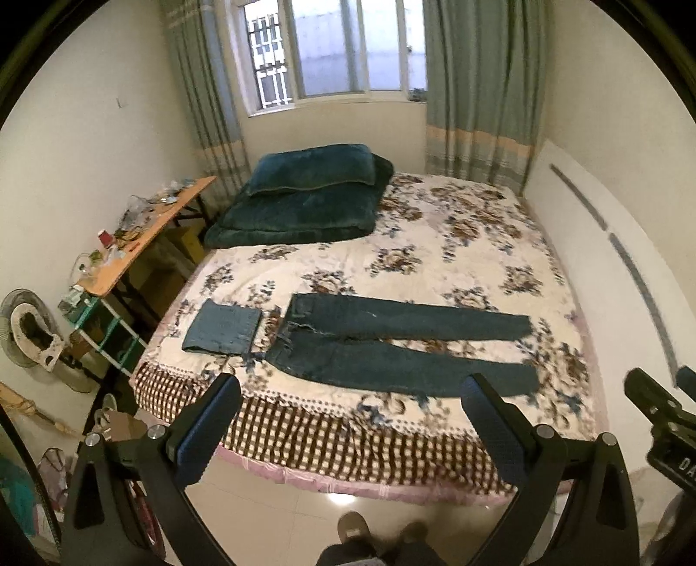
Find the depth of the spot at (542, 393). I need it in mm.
639
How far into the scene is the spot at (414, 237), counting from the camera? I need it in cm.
117.2
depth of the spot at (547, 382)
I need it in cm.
65.8
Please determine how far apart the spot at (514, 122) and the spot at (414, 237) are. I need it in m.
1.164
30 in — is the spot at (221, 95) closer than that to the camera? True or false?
false
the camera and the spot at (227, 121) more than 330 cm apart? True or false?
false
